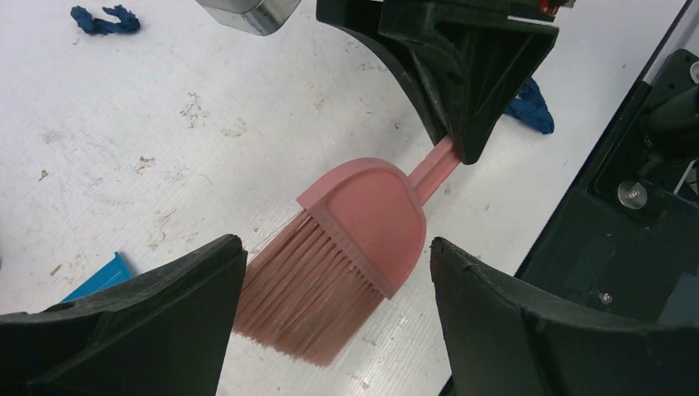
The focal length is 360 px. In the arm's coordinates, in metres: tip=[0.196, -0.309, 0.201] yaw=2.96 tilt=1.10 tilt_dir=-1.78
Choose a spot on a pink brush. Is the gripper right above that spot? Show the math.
Pink brush: pixel (362, 223)
Spot straight below the gripper: (334, 247)
Error right in the image: about 0.014 m
Error up in the image: about 0.013 m
Image right, in the arm's axes = (cos(yaw), sin(yaw)) = (cos(2.96), sin(2.96)) = (-0.984, 0.181)
Image up, in the arm's axes = (-sin(yaw), cos(yaw)) = (-0.181, -0.984)
Move = error right * image right + error up * image up = 0.014 * (-0.984, 0.181) + 0.013 * (-0.181, -0.984) = (-0.016, -0.010) m
Goal = tip + move = (0.196, -0.309) + (-0.016, -0.010) = (0.180, -0.319) m
Distance to move = sqrt((-0.016)^2 + (-0.010)^2) = 0.019 m
Lined up (within 0.02 m)? 0.019 < 0.02, so yes
